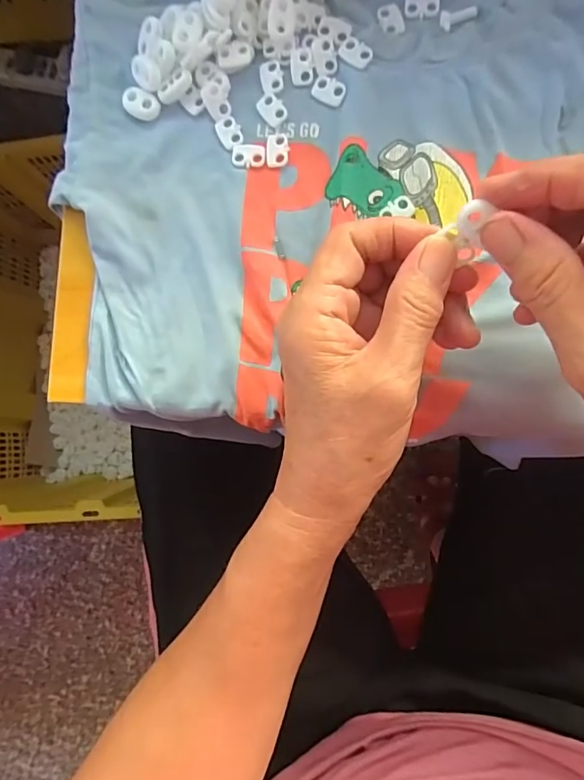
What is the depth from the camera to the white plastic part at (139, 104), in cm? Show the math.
Edge pixels: (122, 95), (160, 113)
True span parallel to the image plane: about 2.4 cm
Apparent span = sqrt((160 - 122)^2 + (113 - 95)^2) = 42 px
Focal length: about 490 px
Distance = focal length * true span / apparent span = 490 * 2.4 / 42 = 28.0 cm
